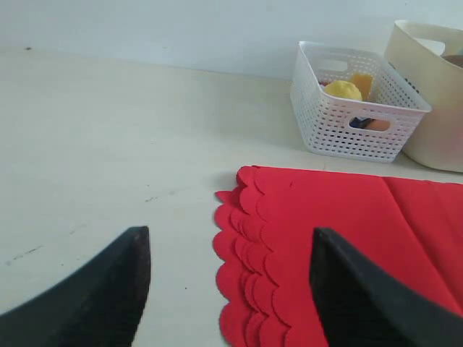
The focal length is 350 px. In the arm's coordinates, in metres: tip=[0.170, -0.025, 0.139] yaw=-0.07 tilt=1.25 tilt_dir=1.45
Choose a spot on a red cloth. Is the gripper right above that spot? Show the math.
Red cloth: pixel (404, 222)
Spot straight below the gripper: below the picture
Gap right in the picture ~ 0.217 m
Gap up in the picture ~ 0.190 m
Picture right, in the arm's axes = (cos(yaw), sin(yaw)) = (cos(-0.07), sin(-0.07)) = (0.998, -0.070)
Picture up, in the arm's axes = (-sin(yaw), cos(yaw)) = (0.070, 0.998)
Move = gap right * picture right + gap up * picture up = 0.217 * (0.998, -0.070) + 0.190 * (0.070, 0.998) = (0.230, 0.174) m
Target = tip + move = (0.170, -0.025) + (0.230, 0.174) = (0.400, 0.149) m
Distance to move = sqrt(0.230**2 + 0.174**2) = 0.288 m
Lined up (within 0.02 m)? 0.288 >= 0.02, so no
